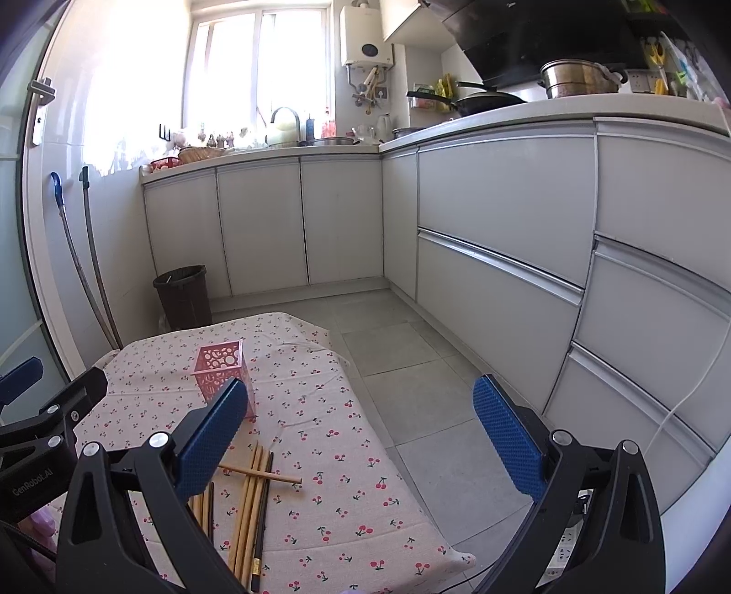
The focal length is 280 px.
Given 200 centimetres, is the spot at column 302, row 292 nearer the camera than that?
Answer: yes
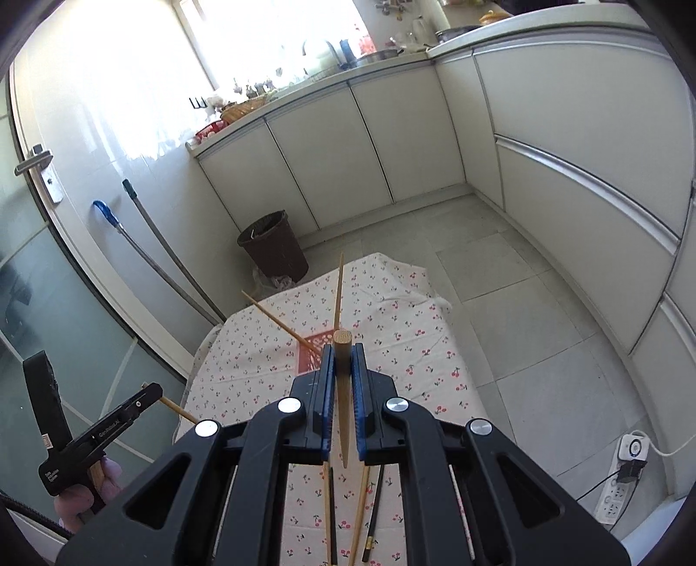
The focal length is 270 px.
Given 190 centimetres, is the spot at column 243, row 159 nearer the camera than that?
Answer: yes
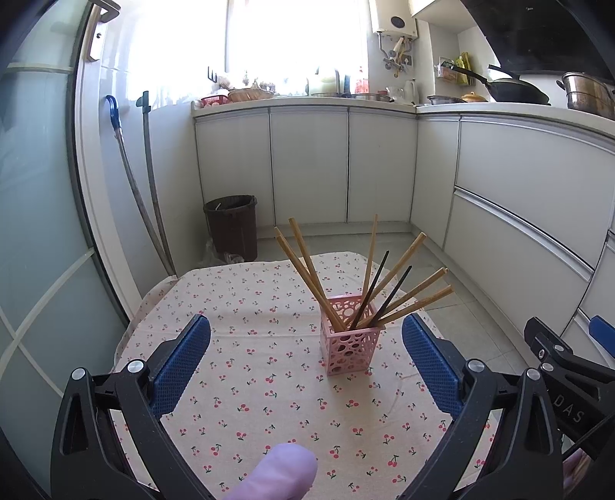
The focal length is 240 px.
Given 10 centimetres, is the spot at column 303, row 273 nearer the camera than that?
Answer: no
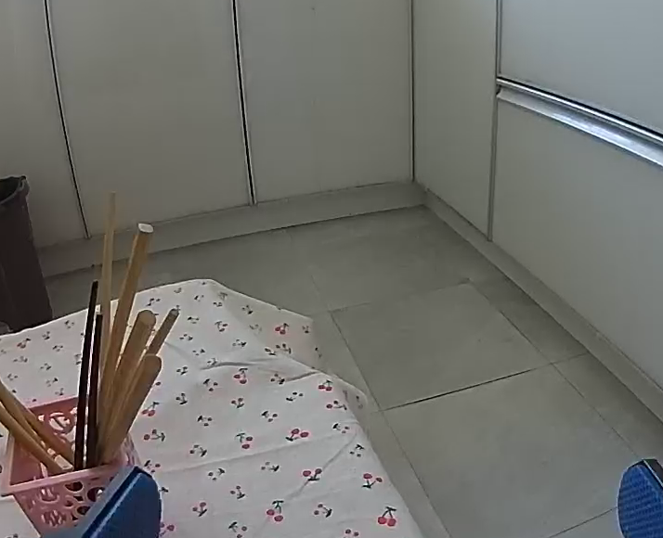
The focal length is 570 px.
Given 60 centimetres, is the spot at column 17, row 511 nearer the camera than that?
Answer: yes
